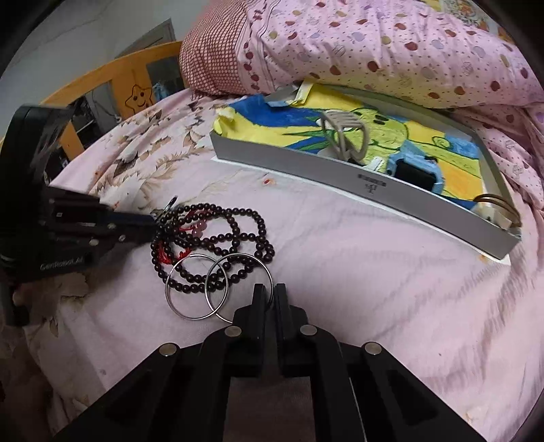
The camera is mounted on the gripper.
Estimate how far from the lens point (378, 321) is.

Depth: 100 millimeters.

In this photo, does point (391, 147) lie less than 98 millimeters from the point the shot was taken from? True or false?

false

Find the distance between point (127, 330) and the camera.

About 107 millimeters from the camera.

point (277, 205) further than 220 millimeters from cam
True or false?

false

